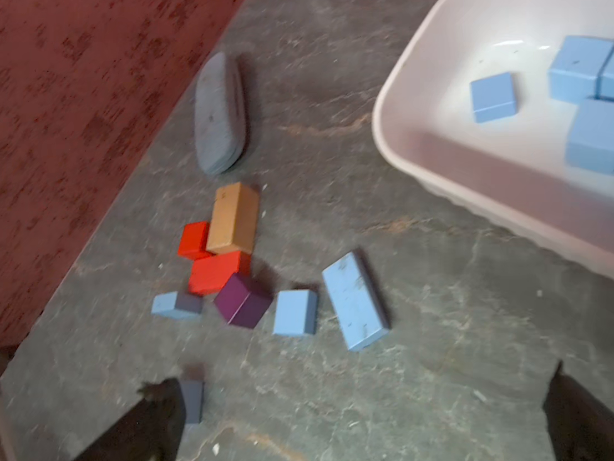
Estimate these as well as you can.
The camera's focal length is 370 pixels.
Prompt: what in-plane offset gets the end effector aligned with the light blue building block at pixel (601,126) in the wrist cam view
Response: The offset is 143 mm to the right and 20 mm up.

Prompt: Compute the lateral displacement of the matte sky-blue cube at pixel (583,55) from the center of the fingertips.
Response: Something like 146 mm to the right.

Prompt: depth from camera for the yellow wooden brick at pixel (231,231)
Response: Somewhere near 334 mm.

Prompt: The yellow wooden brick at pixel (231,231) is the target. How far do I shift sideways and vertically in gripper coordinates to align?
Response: The sideways and vertical offset from the gripper's axis to the yellow wooden brick at pixel (231,231) is 117 mm to the left and 91 mm down.

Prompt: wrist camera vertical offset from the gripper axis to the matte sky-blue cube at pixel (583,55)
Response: You need 52 mm up.

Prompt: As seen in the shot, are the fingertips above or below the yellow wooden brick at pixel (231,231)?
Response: In the shot, the fingertips are below the yellow wooden brick at pixel (231,231).

